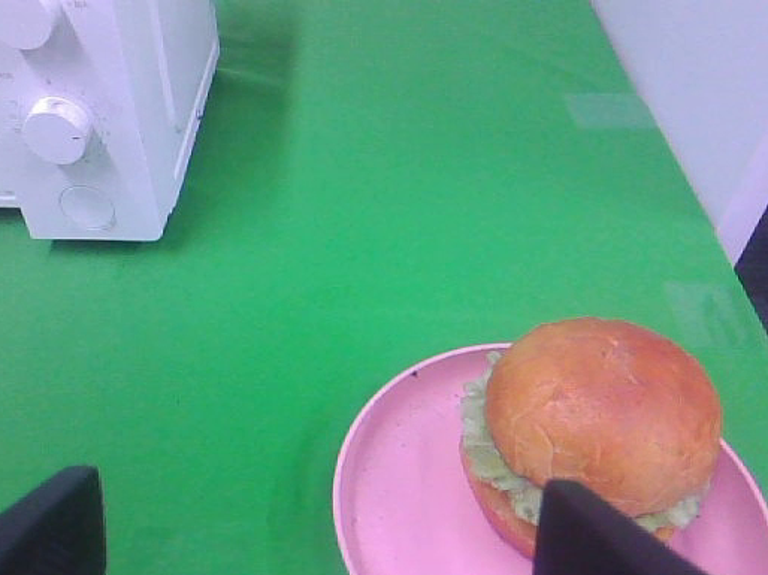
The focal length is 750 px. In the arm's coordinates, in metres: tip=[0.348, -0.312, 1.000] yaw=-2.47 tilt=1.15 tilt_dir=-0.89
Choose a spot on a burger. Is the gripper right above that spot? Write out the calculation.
Burger: at (601, 412)
Spot straight below the gripper: below the picture
Error right in the picture ~ 0.107 m
Error up in the picture ~ 0.117 m
Picture right, in the arm's axes = (cos(yaw), sin(yaw)) = (cos(-2.47), sin(-2.47)) = (-0.783, -0.622)
Picture up, in the arm's axes = (-sin(yaw), cos(yaw)) = (0.622, -0.783)
Move = error right * picture right + error up * picture up = 0.107 * (-0.783, -0.622) + 0.117 * (0.622, -0.783) = (-0.011, -0.158) m
New position = tip + move = (0.348, -0.312) + (-0.011, -0.158) = (0.337, -0.470) m
Distance to move = sqrt((-0.011)**2 + (-0.158)**2) = 0.158 m
Lined up (within 0.02 m)? 0.158 >= 0.02, so no
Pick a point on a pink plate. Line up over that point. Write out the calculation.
Pink plate: at (416, 539)
Spot straight below the gripper: below the picture
Error right in the picture ~ 0.048 m
Error up in the picture ~ 0.126 m
Picture right, in the arm's axes = (cos(yaw), sin(yaw)) = (cos(-2.47), sin(-2.47)) = (-0.783, -0.622)
Picture up, in the arm's axes = (-sin(yaw), cos(yaw)) = (0.622, -0.783)
Move = error right * picture right + error up * picture up = 0.048 * (-0.783, -0.622) + 0.126 * (0.622, -0.783) = (0.041, -0.129) m
New position = tip + move = (0.348, -0.312) + (0.041, -0.129) = (0.389, -0.441) m
Distance to move = sqrt(0.041**2 + (-0.129)**2) = 0.135 m
Lined up before the move (within 0.02 m)? 0.135 >= 0.02, so no
